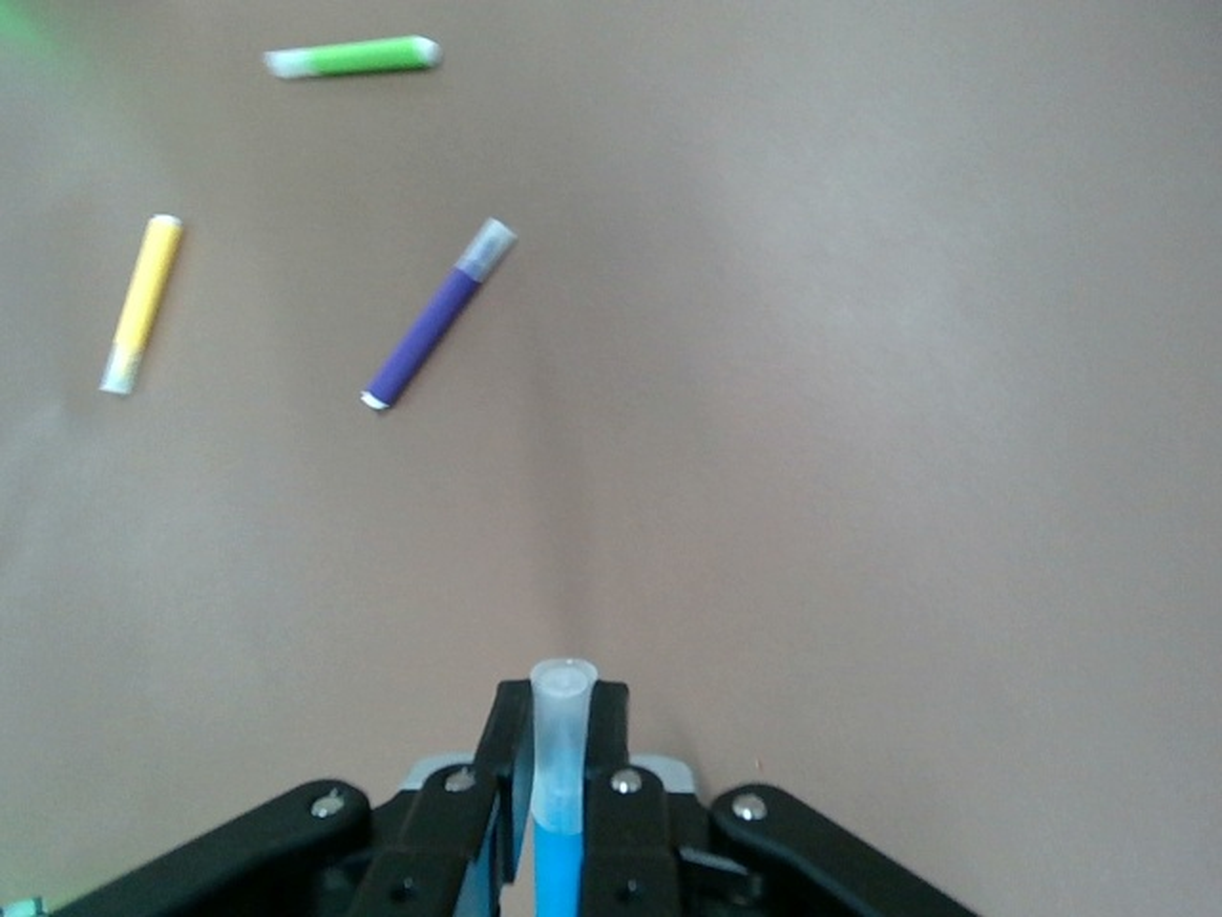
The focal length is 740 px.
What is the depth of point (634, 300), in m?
0.399
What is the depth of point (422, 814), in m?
0.110
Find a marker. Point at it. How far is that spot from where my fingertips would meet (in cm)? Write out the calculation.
Where the fingertips would meet: pixel (566, 730), depth ≈ 16.4 cm
Marker: pixel (493, 239), depth ≈ 42.7 cm
Forward = object depth − fingertip depth = 42.7 − 16.4 = 26.3 cm
Right of the fingertips ≈ -6.0 cm
Down from the fingertips ≈ -18.8 cm
Straight-line distance = √(forward² + right² + down²) = √(26.3² + (-6.0)² + (-18.8)²) = 32.9 cm
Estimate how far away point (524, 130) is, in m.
0.441
